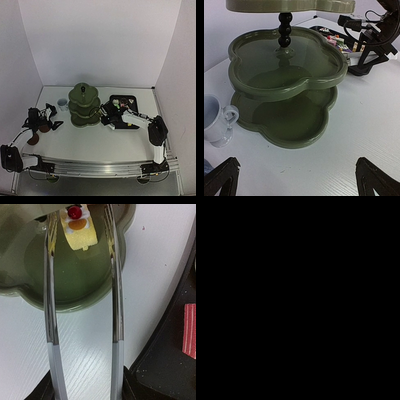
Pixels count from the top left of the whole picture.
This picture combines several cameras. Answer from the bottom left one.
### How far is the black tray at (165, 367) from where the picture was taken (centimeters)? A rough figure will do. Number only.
16

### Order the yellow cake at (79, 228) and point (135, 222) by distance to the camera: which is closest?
yellow cake at (79, 228)

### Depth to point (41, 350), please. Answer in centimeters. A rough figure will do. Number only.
18

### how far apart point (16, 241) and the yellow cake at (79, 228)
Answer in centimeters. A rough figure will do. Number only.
12

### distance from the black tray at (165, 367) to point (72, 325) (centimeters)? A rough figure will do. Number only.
14

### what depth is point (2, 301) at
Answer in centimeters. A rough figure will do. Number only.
19

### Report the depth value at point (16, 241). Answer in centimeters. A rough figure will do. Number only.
19

